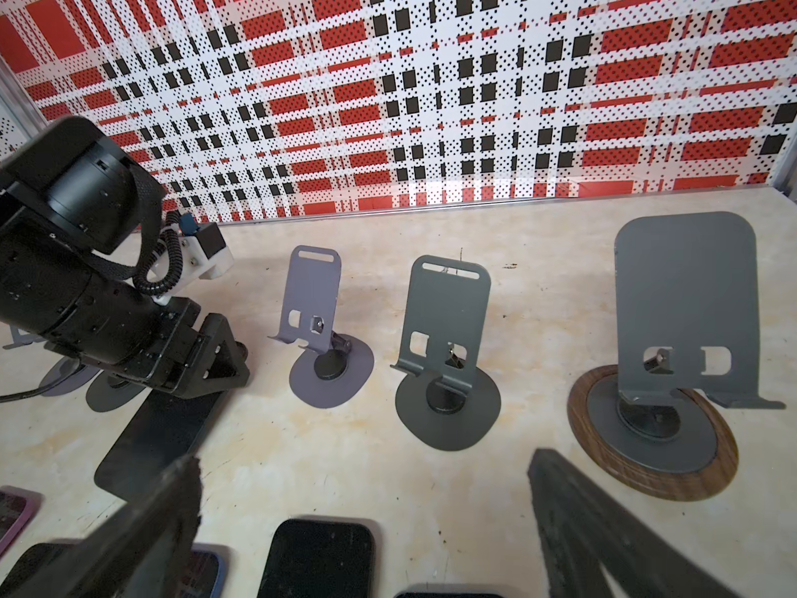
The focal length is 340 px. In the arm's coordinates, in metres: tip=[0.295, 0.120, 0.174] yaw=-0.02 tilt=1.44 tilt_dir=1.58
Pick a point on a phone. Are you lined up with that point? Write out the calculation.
Phone: pixel (158, 437)
Going straight down, the gripper lands: below the picture
Gap right in the picture ~ -0.224 m
Gap up in the picture ~ 0.139 m
Picture right, in the arm's axes = (cos(yaw), sin(yaw)) = (cos(-0.02), sin(-0.02)) = (1.000, -0.020)
Picture up, in the arm's axes = (-sin(yaw), cos(yaw)) = (0.020, 1.000)
Move = gap right * picture right + gap up * picture up = -0.224 * (1.000, -0.020) + 0.139 * (0.020, 1.000) = (-0.221, 0.143) m
Target = tip + move = (0.295, 0.120) + (-0.221, 0.143) = (0.074, 0.263) m
Length of the move = sqrt((-0.221)**2 + 0.143**2) = 0.263 m
Lined up (within 0.02 m)? 0.263 >= 0.02, so no
